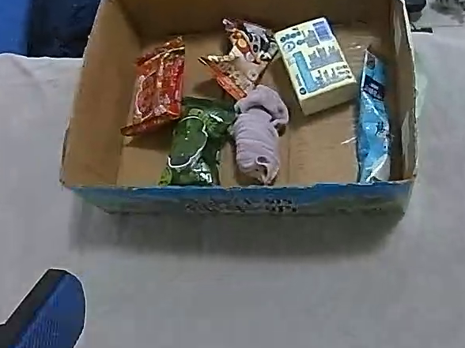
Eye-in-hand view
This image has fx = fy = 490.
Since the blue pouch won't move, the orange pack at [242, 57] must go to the right in the image to meet it.
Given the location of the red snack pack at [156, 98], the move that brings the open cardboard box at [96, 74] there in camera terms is 6.0 centimetres right, 2.5 centimetres down and 4.0 centimetres forward.
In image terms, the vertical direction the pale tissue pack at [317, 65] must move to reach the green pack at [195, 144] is down.
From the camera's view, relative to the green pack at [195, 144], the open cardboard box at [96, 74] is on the left.
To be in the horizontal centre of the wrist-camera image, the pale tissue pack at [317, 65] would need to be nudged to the left.
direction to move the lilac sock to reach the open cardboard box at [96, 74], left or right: left
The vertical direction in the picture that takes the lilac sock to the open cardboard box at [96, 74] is up.
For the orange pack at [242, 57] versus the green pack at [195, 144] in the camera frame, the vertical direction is up.
